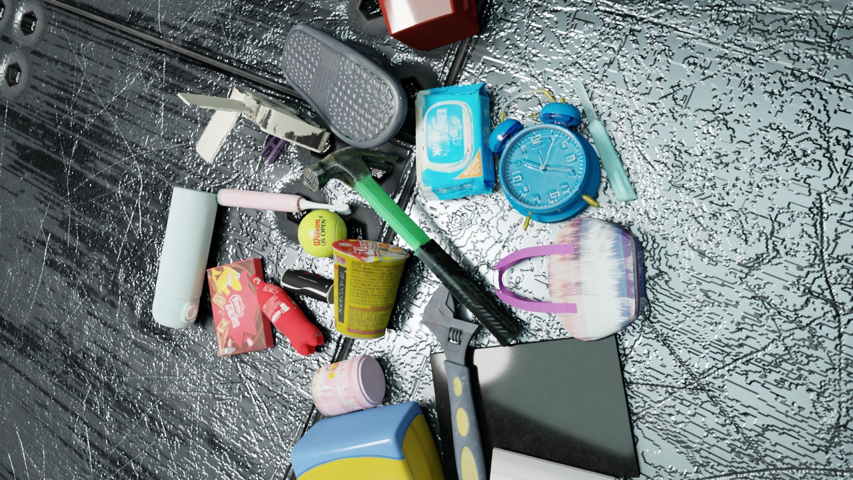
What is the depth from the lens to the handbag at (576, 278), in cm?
70.5
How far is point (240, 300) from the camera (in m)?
0.893
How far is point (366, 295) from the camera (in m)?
0.739
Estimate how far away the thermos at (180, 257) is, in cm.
92.0
